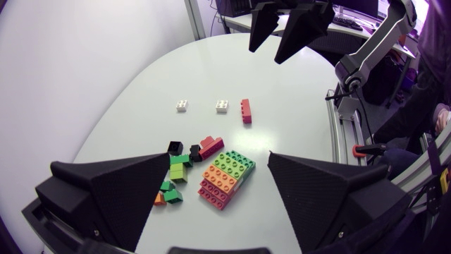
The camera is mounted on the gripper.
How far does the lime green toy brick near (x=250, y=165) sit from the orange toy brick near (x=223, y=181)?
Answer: 6.7 cm or so.
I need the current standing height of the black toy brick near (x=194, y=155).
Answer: I'd say 3.2 cm.
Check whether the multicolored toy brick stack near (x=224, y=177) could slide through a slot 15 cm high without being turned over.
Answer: Yep
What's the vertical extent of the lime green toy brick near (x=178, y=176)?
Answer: It stands 3.1 cm high.
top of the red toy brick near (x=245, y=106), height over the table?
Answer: It reaches 3.1 cm.
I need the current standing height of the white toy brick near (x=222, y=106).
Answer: I'd say 2.1 cm.
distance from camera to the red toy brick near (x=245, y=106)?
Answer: Depth: 42.6 cm.
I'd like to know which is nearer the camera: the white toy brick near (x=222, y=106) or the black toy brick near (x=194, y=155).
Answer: the black toy brick
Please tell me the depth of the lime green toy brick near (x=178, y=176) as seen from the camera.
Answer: Roughly 32.5 cm from the viewpoint.
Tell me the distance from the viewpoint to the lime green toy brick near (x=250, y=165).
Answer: That's 30.8 cm.
